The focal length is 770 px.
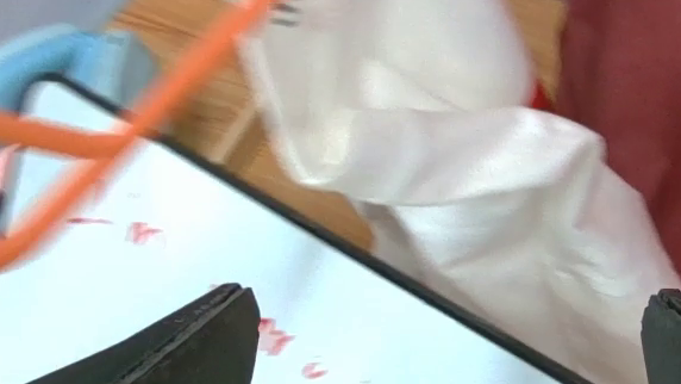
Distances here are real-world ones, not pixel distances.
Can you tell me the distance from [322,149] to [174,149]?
7.83 inches

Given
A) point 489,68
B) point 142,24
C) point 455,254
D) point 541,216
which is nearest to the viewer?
point 489,68

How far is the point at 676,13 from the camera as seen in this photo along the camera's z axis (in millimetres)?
350

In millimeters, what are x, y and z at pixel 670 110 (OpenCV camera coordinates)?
(181, -45, 399)

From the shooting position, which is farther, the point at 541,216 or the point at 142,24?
the point at 142,24

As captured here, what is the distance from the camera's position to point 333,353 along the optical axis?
1.216 feet

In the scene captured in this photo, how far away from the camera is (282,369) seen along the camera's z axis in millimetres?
391

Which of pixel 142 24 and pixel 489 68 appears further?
pixel 142 24

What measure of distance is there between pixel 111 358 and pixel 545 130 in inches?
6.80

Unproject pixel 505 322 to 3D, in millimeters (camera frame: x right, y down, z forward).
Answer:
(74, 58, 333)

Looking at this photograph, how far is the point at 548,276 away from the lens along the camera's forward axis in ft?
1.00

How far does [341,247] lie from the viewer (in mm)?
367

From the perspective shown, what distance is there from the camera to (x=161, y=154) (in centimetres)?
43.3

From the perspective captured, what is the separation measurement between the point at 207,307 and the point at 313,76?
0.434 feet

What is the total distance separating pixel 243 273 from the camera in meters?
0.40

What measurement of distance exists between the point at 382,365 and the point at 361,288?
3.7 centimetres

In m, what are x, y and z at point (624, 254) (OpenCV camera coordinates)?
(0.106, 0.023, 0.273)

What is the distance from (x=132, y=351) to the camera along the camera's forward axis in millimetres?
108

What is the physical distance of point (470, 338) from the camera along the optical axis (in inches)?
12.81

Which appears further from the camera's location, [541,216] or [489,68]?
[541,216]

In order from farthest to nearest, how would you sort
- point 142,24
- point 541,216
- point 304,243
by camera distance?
point 142,24 → point 304,243 → point 541,216

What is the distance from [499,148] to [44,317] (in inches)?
14.08

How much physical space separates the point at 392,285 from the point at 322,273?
41mm
